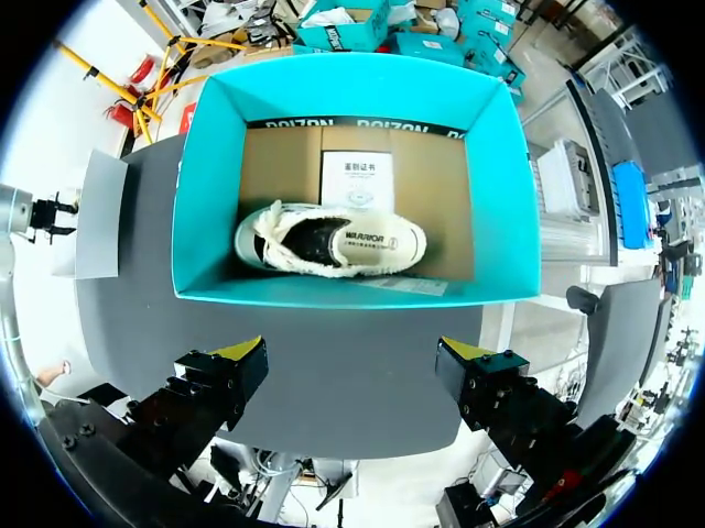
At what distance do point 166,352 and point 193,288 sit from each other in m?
0.294

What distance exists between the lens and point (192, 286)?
0.728ft

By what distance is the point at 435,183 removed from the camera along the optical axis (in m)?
0.341

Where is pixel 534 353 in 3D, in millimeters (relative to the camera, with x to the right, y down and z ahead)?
(1118, 571, 1027)

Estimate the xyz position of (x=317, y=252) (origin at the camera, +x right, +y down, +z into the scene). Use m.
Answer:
(-0.041, -0.010, 0.262)

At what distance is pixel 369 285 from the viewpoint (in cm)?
26.6

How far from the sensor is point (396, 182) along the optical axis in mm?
343

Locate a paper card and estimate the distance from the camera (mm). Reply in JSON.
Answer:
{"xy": [355, 177], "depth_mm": 344}

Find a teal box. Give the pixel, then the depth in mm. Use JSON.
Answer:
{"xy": [210, 198], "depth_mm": 258}

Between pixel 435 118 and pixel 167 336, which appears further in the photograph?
pixel 167 336

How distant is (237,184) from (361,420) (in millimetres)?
465

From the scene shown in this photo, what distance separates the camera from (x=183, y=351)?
1.142ft

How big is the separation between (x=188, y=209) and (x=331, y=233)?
17.2 centimetres

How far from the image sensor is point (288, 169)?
34.2 centimetres

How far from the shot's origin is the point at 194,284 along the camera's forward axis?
0.228 m

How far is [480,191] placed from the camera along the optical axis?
0.312 m

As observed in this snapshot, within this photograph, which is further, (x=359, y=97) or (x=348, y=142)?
(x=348, y=142)

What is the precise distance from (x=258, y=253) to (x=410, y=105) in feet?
0.990

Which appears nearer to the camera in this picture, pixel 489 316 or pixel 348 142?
pixel 348 142
